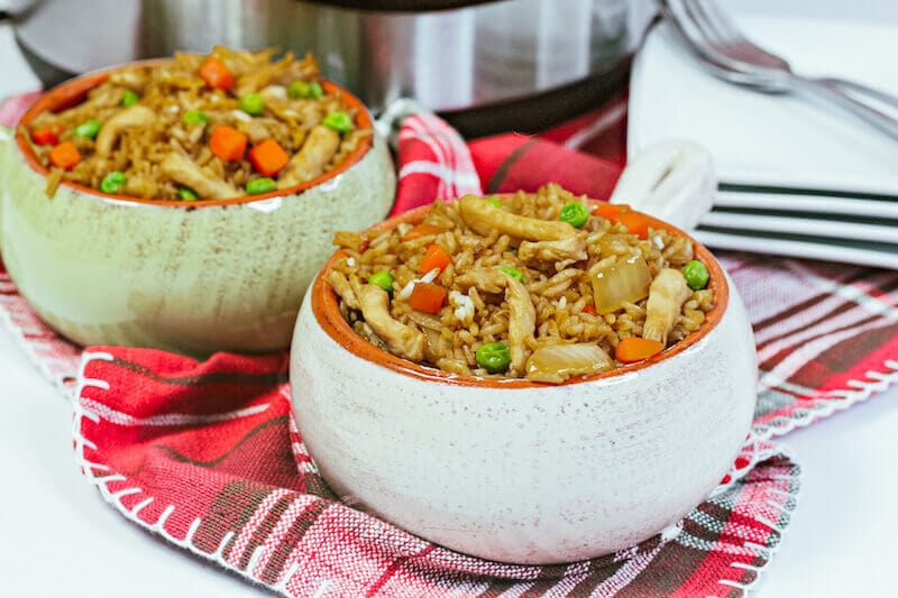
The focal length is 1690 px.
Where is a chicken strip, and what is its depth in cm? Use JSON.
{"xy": [510, 222], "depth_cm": 50.3}
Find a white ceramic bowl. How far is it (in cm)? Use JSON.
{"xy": [527, 437], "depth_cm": 44.7}
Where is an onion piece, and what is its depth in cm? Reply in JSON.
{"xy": [567, 361], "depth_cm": 45.3}
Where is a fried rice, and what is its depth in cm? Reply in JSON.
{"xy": [518, 288], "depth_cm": 47.5}
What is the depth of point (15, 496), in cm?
51.5
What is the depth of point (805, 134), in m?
0.678
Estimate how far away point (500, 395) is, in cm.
44.7
